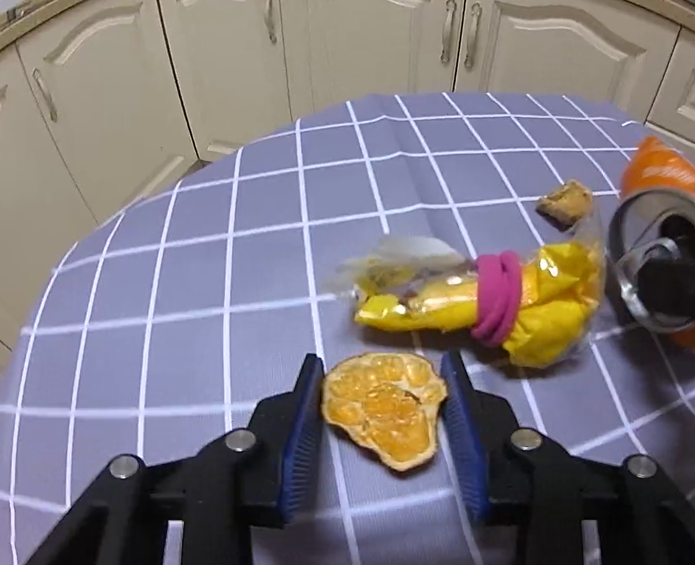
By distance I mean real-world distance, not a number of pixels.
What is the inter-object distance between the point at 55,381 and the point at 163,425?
6.0 centimetres

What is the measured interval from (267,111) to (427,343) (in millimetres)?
1004

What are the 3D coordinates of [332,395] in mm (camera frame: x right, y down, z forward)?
(-5, 35, 120)

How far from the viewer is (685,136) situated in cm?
54.1

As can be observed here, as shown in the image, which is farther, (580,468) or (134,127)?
(134,127)

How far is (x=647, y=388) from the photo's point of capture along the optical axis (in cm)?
11.7

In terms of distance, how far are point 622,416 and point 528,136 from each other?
0.17 m

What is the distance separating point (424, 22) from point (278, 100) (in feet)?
1.46

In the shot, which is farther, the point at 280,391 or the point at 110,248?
the point at 110,248

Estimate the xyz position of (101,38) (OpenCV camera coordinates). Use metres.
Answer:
(-0.628, -0.586, 0.699)

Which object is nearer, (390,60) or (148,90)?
(390,60)

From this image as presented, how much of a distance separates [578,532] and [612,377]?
0.308 feet

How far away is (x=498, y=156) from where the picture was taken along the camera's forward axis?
0.651 ft

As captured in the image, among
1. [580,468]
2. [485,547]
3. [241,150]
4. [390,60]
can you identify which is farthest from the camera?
[390,60]

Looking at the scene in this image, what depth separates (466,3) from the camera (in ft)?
1.88

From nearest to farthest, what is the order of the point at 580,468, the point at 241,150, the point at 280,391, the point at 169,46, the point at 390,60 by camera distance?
1. the point at 580,468
2. the point at 280,391
3. the point at 241,150
4. the point at 390,60
5. the point at 169,46

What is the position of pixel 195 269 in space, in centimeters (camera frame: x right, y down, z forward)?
(-6.5, -0.5, 16.2)

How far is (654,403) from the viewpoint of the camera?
0.11 metres

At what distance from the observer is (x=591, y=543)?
0.09m

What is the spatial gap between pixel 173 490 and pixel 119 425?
0.07 m

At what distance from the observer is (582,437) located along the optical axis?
4.35 inches

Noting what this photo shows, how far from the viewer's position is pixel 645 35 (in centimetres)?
44.8

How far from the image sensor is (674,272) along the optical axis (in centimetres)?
8.7
